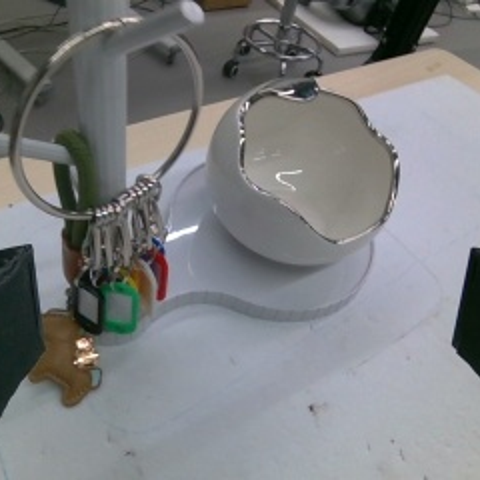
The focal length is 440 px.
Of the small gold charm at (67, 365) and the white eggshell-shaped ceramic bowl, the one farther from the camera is the white eggshell-shaped ceramic bowl.
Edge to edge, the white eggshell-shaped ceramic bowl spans 12.9 centimeters.
